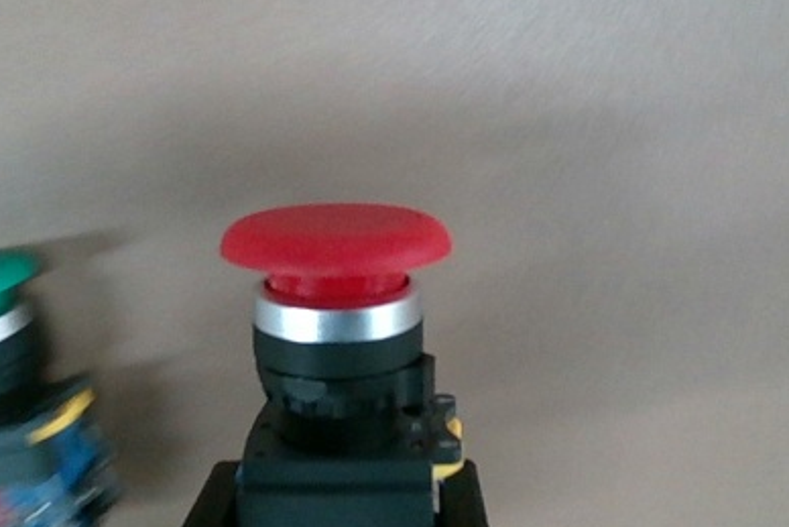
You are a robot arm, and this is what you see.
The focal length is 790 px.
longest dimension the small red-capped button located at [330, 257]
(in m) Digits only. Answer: 0.037
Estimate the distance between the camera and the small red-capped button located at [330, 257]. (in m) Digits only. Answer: 0.128
